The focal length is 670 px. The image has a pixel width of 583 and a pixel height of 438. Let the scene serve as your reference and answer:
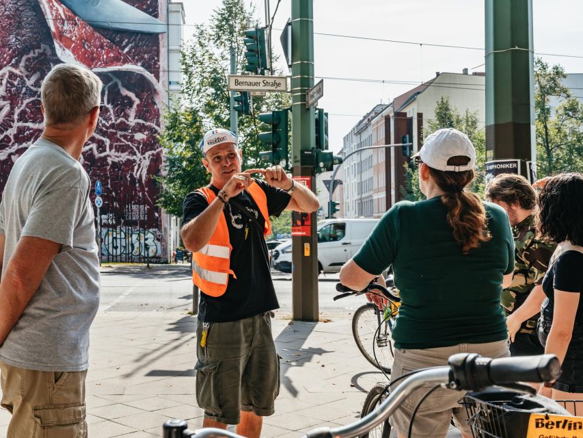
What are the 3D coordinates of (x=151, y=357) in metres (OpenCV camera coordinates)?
(-1.63, 1.61, 7.76)

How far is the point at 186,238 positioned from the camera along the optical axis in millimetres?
3438

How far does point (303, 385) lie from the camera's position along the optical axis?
6.36 metres

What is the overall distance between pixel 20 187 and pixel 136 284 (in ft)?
56.0

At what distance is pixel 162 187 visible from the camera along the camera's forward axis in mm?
36851

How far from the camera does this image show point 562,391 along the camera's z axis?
3069mm

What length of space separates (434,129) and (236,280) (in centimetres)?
4379

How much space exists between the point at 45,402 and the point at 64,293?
38cm

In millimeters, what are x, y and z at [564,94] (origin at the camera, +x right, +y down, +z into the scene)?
(13205, -6006, 32205)

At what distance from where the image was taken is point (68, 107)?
2.45m

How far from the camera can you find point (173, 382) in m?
6.43

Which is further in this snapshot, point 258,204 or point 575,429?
point 258,204

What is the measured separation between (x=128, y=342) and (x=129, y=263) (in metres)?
24.8

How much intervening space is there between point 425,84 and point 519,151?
63460mm

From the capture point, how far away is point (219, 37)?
27.1 meters

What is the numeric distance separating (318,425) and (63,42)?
37078 millimetres

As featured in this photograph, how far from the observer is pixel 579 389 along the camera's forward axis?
3.05 metres

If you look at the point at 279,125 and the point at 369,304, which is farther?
the point at 279,125

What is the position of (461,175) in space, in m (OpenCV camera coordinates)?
(0.69, -0.18, 2.69)

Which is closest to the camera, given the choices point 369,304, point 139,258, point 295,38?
point 369,304

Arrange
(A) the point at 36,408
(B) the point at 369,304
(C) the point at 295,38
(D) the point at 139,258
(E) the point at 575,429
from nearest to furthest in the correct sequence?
1. (E) the point at 575,429
2. (A) the point at 36,408
3. (B) the point at 369,304
4. (C) the point at 295,38
5. (D) the point at 139,258

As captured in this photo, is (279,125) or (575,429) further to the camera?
(279,125)

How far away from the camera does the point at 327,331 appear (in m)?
9.65
